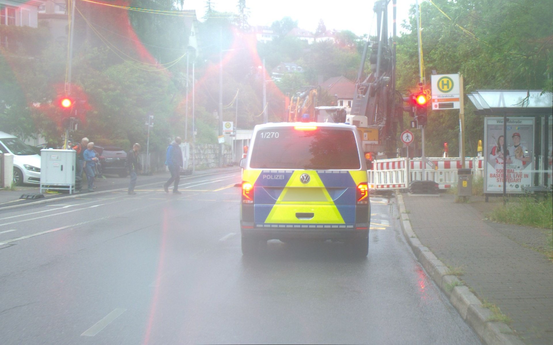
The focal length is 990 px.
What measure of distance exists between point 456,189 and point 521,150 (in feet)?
16.7

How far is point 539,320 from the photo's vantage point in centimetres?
801

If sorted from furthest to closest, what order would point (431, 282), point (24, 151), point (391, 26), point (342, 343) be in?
point (391, 26) > point (24, 151) > point (431, 282) > point (342, 343)

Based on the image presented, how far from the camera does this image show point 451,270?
11.0m

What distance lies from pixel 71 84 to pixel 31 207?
14.0m

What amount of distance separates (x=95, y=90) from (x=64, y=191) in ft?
23.0

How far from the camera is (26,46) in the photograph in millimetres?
46276

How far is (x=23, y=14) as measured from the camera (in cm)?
4778

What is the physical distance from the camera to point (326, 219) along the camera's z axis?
1351cm

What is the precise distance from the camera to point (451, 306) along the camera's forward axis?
975cm

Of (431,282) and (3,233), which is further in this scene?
(3,233)

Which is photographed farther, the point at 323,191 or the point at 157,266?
the point at 323,191

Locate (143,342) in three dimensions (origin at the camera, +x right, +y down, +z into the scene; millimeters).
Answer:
(-1021, 1349, 7706)

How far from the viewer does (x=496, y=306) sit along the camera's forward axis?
339 inches

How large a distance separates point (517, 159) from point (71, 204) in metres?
11.4

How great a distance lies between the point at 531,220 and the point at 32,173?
1981 centimetres

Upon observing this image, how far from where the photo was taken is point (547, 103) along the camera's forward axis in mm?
25438

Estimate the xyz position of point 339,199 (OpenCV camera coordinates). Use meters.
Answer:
(0.89, 0.41, 13.52)

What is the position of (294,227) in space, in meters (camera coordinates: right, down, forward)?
(0.27, 0.80, 13.51)

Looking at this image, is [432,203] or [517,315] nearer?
[517,315]

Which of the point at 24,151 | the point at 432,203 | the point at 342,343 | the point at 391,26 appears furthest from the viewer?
the point at 391,26

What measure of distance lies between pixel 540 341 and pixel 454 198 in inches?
806

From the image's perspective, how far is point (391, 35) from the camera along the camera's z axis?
2543 inches
